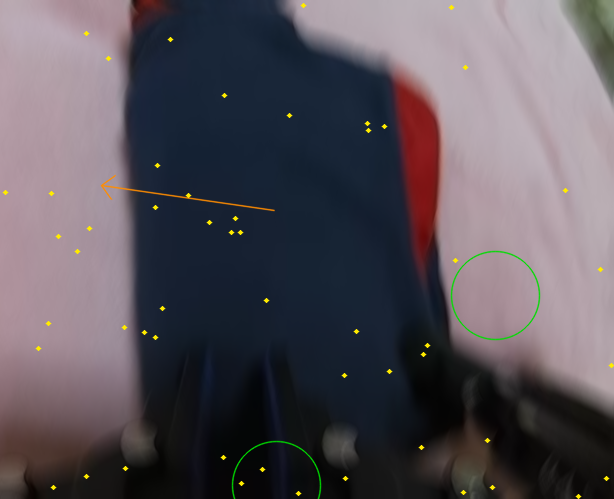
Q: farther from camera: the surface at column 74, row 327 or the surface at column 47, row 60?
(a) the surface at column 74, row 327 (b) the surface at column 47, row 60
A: b
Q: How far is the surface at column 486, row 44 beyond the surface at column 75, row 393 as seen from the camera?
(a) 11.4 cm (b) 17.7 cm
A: b
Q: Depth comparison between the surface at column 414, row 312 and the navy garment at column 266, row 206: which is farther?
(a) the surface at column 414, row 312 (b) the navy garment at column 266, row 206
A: a
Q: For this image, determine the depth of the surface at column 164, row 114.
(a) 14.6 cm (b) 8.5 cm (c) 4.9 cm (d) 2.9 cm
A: a
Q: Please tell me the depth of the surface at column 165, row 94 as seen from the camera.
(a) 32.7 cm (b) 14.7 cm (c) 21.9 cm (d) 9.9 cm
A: b
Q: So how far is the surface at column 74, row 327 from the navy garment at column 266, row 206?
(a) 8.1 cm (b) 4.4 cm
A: a
